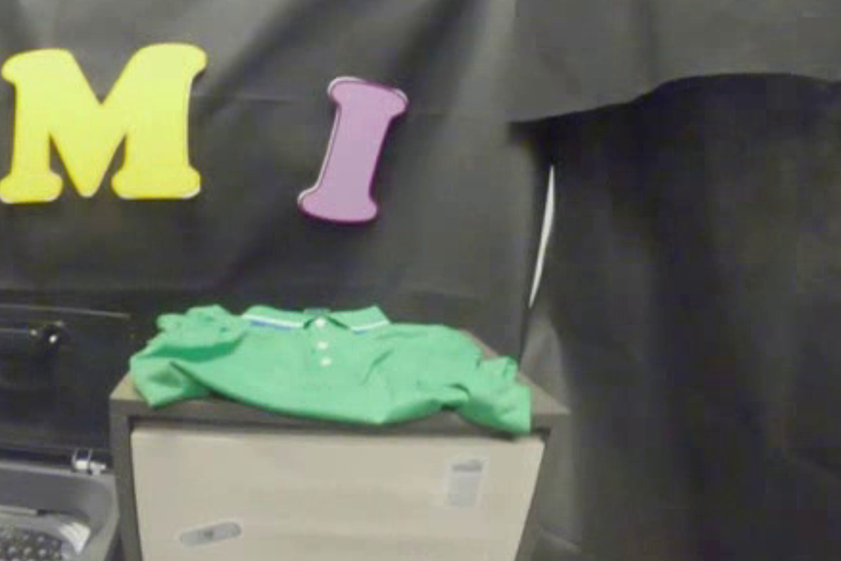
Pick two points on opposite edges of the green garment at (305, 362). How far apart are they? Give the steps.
Real size ≈ 33.5 cm
Endpoints: (139, 352), (517, 375)
Apparent size = √((517 - 139)² + (375 - 352)²) = 379 px
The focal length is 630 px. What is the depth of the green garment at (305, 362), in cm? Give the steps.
Depth = focal length × real size / apparent size = 630 × 33.5 / 379 = 55.7 cm
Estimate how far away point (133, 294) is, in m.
1.071
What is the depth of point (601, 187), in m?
0.898
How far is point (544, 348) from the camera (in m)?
1.086
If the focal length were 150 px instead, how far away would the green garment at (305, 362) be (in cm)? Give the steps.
Depth = focal length × real size / apparent size = 150 × 33.5 / 379 = 13.3 cm
